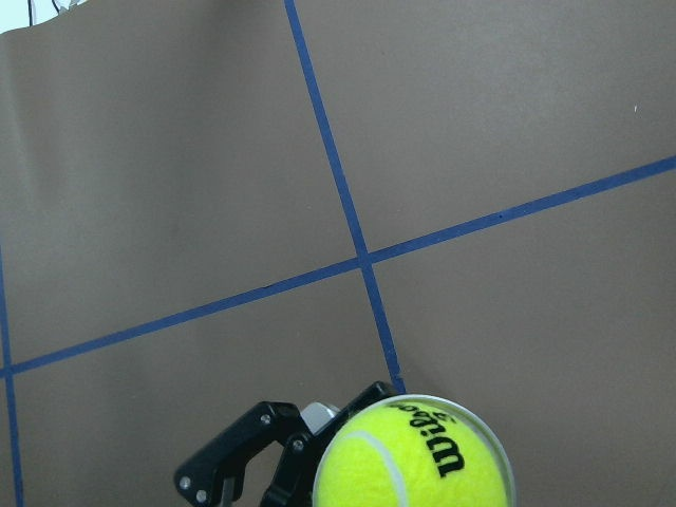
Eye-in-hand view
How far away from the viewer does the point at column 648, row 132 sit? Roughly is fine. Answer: Depth: 391 mm.
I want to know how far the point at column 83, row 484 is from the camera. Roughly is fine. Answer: 472 mm.
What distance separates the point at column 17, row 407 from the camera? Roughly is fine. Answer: Somewhere near 508 mm.
